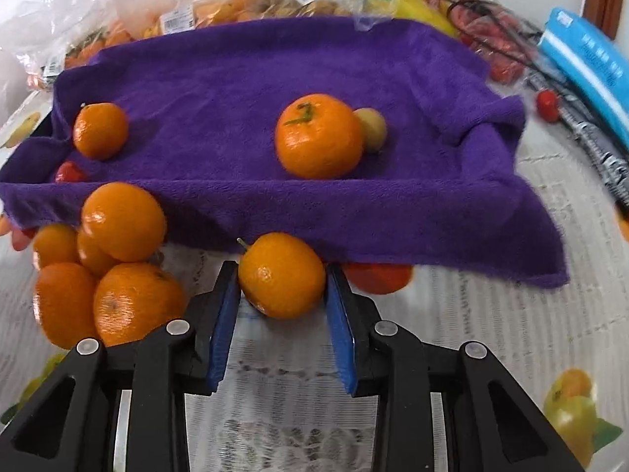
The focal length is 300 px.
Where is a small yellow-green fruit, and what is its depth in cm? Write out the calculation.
Location: (371, 128)
Edge pixels: (366, 108), (379, 150)
Span in pixels = sqrt((379 - 366)^2 + (150 - 108)^2) = 44 px
Physical span ≈ 2.4 cm
Distance = focal length * physical span / span in pixels = 300 * 2.4 / 44 = 16.4 cm
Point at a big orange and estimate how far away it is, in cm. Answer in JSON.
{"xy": [318, 136], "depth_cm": 13.0}
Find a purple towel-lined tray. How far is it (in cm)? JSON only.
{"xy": [227, 95], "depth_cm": 22.5}
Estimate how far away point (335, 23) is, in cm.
23.6
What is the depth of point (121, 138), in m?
0.19
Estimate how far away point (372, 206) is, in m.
0.11
